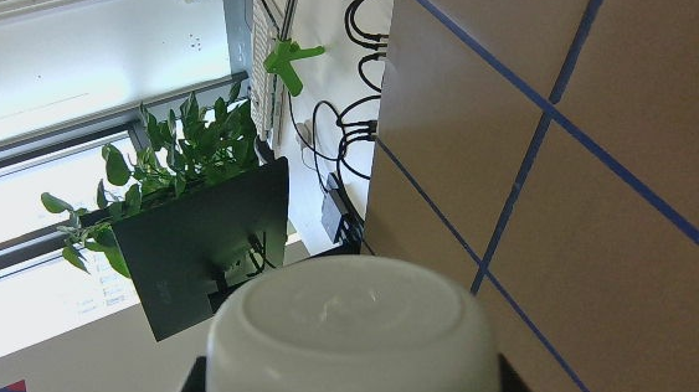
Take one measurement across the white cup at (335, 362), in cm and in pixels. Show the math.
Physical size: about 6.6 cm
Opposite edges: (207, 362), (497, 362)
Size in the image = 497 - 207 = 290 px
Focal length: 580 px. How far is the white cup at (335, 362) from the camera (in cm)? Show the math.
Distance = focal length * physical size / size in the image = 580 * 6.6 / 290 = 13.2 cm
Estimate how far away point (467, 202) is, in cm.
64.9
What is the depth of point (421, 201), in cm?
74.6
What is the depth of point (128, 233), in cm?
94.3
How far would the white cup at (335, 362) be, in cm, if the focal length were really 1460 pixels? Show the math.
Distance = focal length * physical size / size in the image = 1460 * 6.6 / 290 = 33.2 cm
